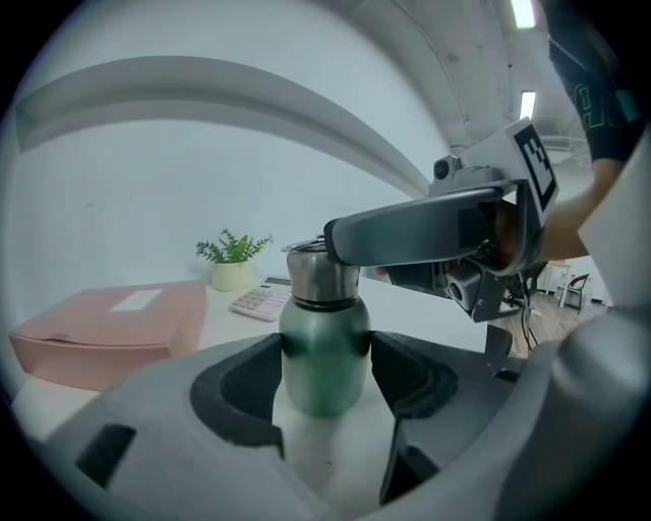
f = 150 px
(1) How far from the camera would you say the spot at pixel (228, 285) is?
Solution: ~384 mm
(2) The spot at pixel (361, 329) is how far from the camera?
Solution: ~86 mm
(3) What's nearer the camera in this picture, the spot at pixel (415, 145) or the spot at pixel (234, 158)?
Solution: the spot at pixel (234, 158)
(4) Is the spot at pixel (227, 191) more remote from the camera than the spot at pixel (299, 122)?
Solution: no
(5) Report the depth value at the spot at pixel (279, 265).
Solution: ~596 mm
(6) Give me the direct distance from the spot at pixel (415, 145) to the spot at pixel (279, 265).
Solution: ~1346 mm
